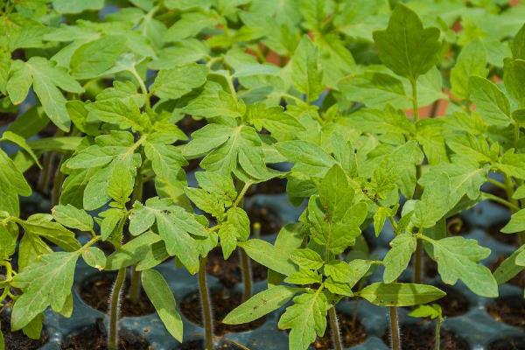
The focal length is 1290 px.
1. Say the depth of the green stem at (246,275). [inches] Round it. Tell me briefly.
The range from the camera to the green stem at (246,275) is 24 inches.
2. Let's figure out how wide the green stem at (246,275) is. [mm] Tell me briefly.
The physical width of the green stem at (246,275) comes out to 4 millimetres.
